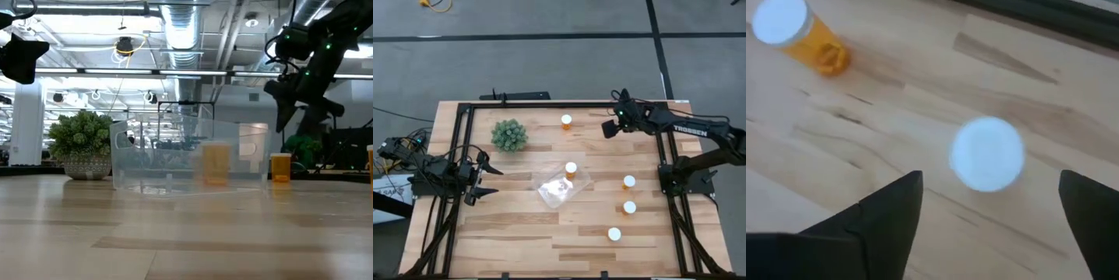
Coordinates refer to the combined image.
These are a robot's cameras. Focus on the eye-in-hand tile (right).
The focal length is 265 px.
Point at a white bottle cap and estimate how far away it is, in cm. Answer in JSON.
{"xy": [987, 153], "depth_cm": 16.1}
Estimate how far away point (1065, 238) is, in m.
0.20
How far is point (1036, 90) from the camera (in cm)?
23.4
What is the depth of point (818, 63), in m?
0.24
